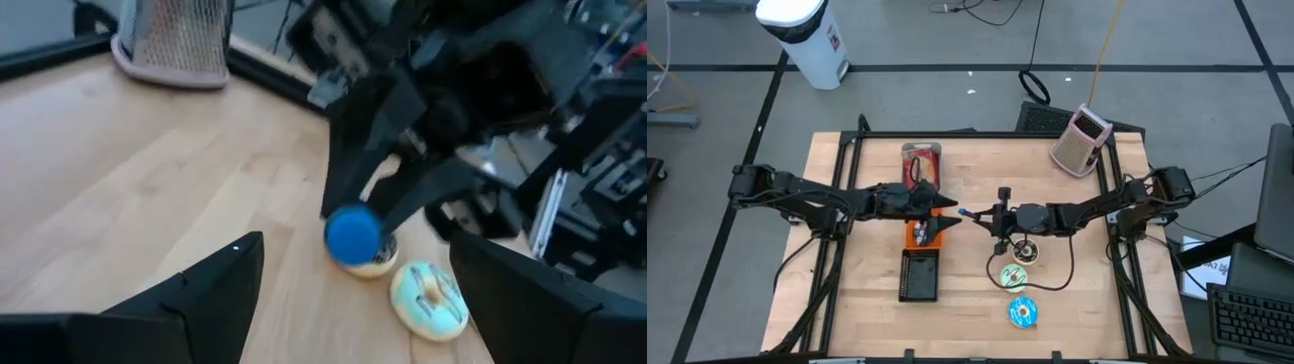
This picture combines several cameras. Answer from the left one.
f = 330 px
Prompt: whats the distance to the cap near column 353, row 235 from the gripper fingers
[centimetres]
Response: 0.4 cm

